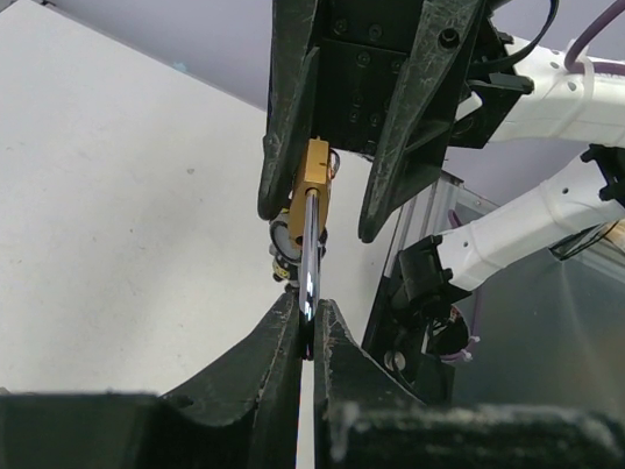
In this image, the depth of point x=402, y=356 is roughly 67.2 centimetres.
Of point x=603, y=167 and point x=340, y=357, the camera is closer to point x=340, y=357.
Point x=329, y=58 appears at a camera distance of 22.0 centimetres.
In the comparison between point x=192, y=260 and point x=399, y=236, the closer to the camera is point x=192, y=260.
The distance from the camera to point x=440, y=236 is 59.4 centimetres.
